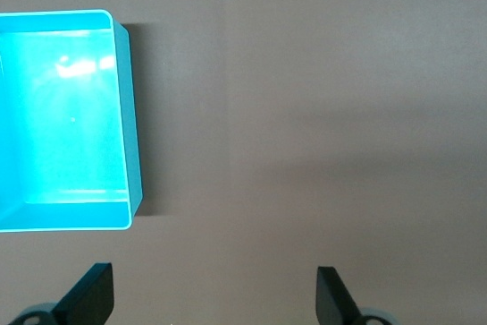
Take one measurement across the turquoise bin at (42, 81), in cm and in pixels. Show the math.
Real span ≈ 32.2 cm
Edge pixels: (41, 12), (48, 230)
Span in the image = sqrt((48 - 41)^2 + (230 - 12)^2) = 218 px
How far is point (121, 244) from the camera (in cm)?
64.7
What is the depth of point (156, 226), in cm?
63.9
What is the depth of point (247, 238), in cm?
64.4
